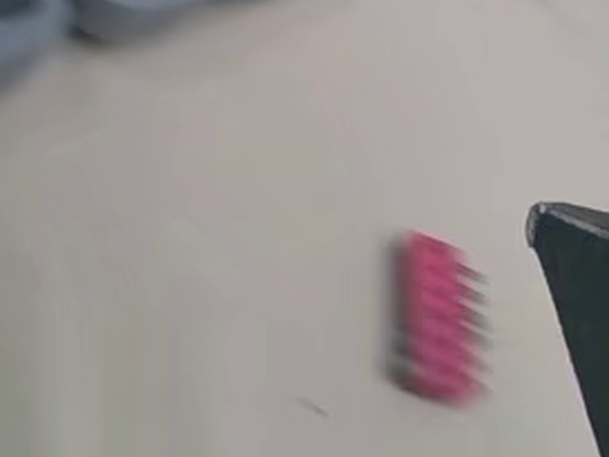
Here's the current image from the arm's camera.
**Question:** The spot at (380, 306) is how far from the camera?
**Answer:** 10.3 inches

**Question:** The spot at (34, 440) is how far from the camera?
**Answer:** 7.5 inches

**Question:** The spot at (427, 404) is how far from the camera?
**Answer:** 9.7 inches

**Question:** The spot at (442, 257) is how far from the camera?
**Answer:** 10.6 inches

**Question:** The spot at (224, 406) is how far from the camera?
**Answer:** 8.6 inches

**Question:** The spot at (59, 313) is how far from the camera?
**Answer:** 8.2 inches

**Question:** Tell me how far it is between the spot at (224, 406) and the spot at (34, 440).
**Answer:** 1.9 inches

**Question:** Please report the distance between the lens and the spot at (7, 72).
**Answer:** 8.7 inches

